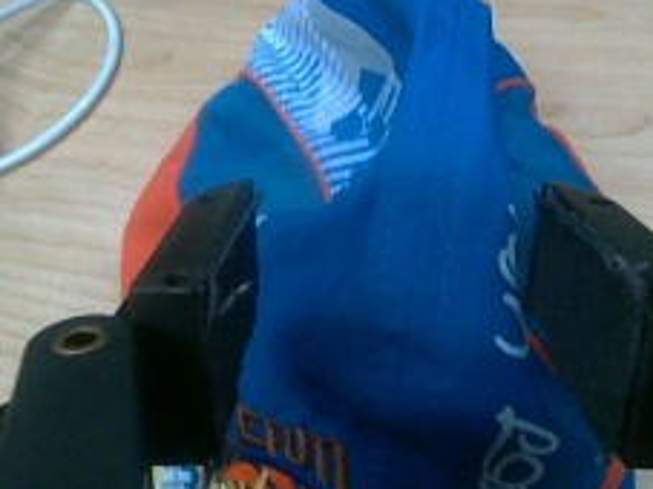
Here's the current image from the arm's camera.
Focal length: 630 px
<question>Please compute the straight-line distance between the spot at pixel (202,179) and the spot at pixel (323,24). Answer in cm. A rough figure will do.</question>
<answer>~6 cm.</answer>
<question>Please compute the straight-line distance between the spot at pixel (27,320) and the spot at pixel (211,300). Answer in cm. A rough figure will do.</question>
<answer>~18 cm.</answer>
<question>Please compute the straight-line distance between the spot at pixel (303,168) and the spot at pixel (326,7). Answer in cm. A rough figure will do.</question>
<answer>~5 cm.</answer>
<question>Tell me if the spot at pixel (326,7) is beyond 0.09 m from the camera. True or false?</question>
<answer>True.</answer>
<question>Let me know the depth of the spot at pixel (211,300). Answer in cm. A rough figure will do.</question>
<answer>~8 cm.</answer>
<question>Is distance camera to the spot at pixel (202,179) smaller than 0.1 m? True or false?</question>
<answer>False.</answer>
